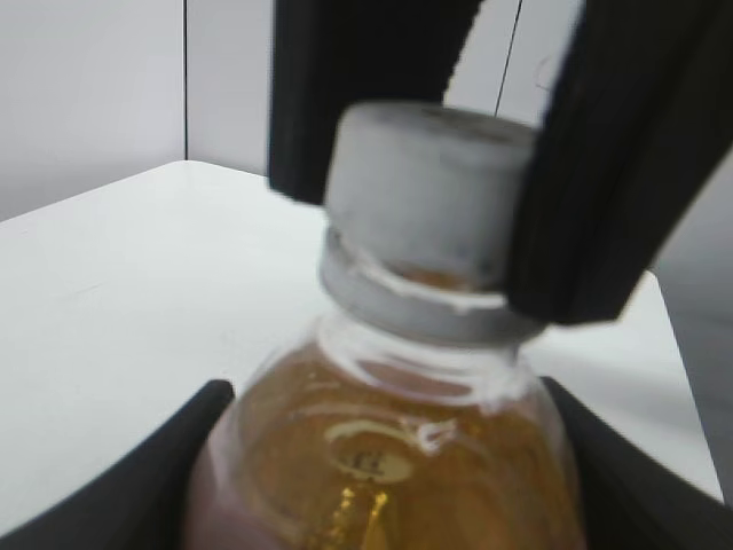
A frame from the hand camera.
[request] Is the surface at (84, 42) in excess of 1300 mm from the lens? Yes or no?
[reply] No
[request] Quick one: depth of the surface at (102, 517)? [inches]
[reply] 2.9 in
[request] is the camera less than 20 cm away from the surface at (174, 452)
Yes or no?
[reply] Yes
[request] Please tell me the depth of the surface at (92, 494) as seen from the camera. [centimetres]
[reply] 7.8 cm
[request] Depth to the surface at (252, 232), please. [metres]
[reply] 0.545 m
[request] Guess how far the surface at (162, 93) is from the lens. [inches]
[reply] 27.0 in
